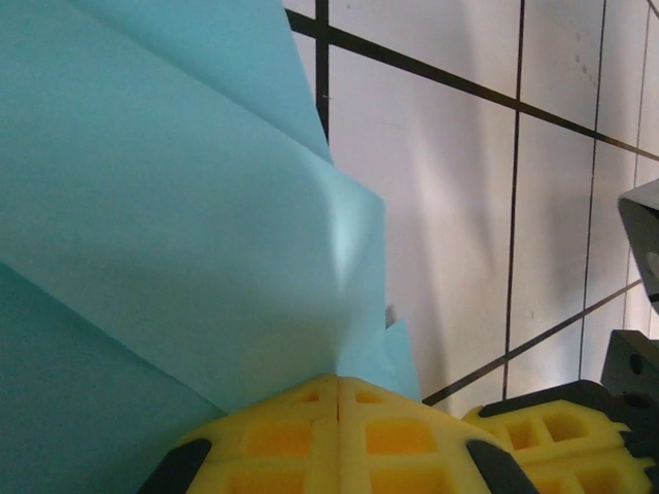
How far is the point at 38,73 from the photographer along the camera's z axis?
0.175 feet

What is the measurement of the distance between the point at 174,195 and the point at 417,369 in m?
0.090

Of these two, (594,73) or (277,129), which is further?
(594,73)

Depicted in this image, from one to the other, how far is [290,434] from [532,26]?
172 mm

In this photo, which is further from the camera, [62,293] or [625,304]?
[625,304]

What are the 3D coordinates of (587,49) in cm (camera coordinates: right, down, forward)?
(13.0, -10.0, 20.2)

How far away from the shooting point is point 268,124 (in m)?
0.078

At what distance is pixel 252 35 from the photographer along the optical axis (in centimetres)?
7.6

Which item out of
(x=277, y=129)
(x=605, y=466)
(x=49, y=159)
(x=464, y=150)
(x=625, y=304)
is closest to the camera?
(x=49, y=159)

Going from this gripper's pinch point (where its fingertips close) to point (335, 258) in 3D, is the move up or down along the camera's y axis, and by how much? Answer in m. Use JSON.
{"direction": "up", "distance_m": 0.032}

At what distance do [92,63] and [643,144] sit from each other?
362 millimetres

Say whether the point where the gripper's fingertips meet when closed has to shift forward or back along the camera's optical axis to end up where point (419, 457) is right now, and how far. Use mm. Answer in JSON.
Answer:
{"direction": "back", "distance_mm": 34}

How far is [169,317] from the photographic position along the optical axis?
6.7 centimetres

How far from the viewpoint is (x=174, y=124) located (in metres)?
0.065

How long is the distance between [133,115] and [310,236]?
3.8 cm

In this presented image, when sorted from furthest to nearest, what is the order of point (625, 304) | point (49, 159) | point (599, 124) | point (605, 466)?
point (625, 304) → point (599, 124) → point (605, 466) → point (49, 159)

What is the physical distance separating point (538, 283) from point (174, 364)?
166 mm

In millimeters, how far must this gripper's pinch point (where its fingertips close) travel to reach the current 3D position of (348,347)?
12

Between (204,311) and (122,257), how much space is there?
0.054 ft

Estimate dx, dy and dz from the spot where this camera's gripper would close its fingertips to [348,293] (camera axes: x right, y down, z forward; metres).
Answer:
(0.003, -0.024, 0.000)

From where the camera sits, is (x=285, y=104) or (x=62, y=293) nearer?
(x=62, y=293)

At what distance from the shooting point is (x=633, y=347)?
0.134 m

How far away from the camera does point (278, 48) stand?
8.0cm

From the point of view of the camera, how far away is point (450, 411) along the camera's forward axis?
139mm

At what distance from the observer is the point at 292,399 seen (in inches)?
3.08

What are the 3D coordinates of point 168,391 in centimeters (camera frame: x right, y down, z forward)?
(-2.7, 2.4, 6.9)

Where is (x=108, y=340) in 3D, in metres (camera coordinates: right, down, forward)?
(-0.034, 0.014, 0.062)
